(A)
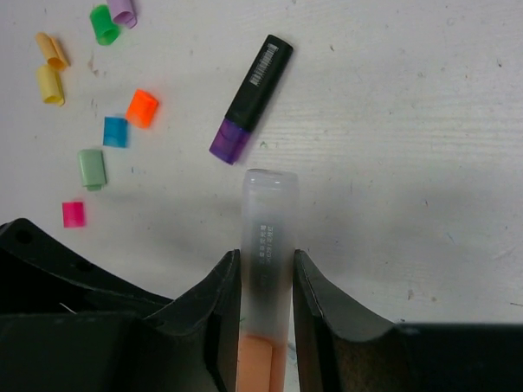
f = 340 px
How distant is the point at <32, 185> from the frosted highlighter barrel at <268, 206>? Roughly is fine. 449 mm
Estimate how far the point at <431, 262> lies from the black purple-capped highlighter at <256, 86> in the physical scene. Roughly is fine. 180 mm
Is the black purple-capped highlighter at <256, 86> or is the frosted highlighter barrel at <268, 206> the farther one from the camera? The black purple-capped highlighter
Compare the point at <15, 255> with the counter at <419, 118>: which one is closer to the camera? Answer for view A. The point at <15, 255>
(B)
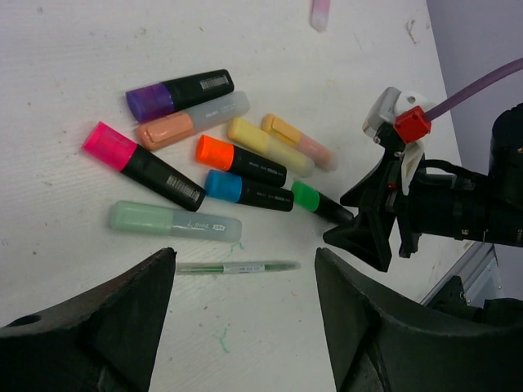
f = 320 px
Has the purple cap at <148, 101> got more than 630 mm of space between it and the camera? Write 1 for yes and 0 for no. 0
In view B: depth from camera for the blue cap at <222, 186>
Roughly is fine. 297 mm
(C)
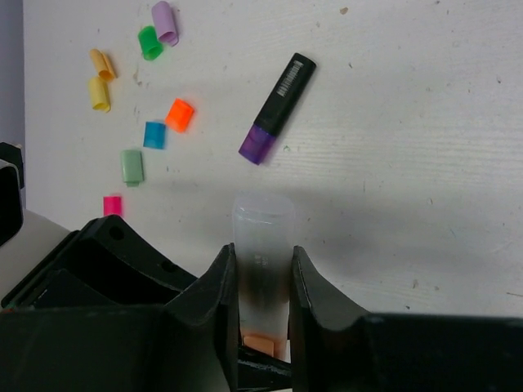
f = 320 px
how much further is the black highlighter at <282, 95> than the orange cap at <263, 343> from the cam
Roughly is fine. 140 mm
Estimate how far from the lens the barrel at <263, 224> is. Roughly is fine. 122 mm
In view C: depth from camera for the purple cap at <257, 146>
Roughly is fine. 299 mm
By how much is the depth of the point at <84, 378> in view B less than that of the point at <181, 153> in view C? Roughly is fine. 299 mm
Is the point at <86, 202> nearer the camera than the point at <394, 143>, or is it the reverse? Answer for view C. The point at <394, 143>
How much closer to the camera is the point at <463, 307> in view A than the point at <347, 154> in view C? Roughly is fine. 56 mm
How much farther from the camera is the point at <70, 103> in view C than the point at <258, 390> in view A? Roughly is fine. 332 mm
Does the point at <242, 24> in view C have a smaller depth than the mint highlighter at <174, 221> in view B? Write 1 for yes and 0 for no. 0
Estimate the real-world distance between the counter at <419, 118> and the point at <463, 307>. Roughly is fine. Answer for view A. 128 mm
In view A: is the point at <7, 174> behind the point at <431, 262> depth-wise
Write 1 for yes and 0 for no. 1
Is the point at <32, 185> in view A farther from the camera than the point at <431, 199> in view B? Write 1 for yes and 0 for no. 1
